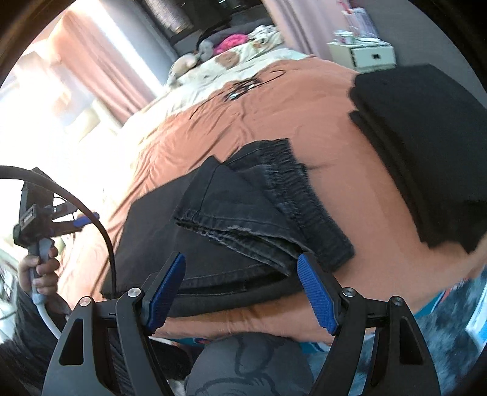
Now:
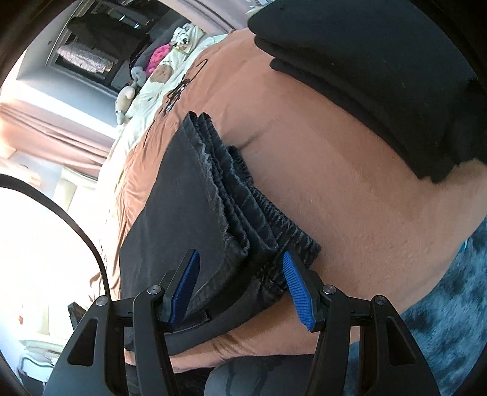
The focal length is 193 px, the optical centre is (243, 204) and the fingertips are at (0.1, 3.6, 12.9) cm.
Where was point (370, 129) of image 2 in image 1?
[403, 198]
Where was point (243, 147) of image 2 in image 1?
[310, 168]
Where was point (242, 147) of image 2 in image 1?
[309, 168]
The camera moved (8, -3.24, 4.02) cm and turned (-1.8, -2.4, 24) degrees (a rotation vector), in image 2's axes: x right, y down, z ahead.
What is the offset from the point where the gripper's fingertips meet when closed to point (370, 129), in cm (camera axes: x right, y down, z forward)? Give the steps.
Same point in image 1: (403, 198)
Lens distortion: too large to triangulate
Estimated depth ≈ 14.2 cm
Right of the camera ≈ 12.0 cm
Down from the camera ≈ -7.1 cm
Offset = (right, down, depth) - fingertips = (12.0, -7.1, 14.2) - (0.1, 3.6, 12.9) = (11.9, -10.7, 1.3) cm
Between the fingers? no
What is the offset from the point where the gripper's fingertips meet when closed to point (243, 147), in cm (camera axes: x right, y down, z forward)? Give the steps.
Same point in image 1: (310, 168)
Lens distortion: small
Without the rotation = (310, 168) rotated by (1.8, 2.4, -24) degrees = (297, 135)
Parallax in x = 297 - 243 = 54 px
Pixels from centre = 297 - 243 = 54 px
Depth = (focal length · move right - pixels from centre · move ahead) / parallax = (193 · 8 - 54 · 4.02) / 54 = (1544 - 217.08) / 54 = 1326.92 / 54 = 24.6 cm
Right of the camera ≈ 0.1 cm
Down from the camera ≈ -7.6 cm
Offset = (right, down, depth) - fingertips = (0.1, -7.6, 24.6) - (0.1, 3.6, 12.9) = (0.0, -11.2, 11.7) cm
Between the fingers? no
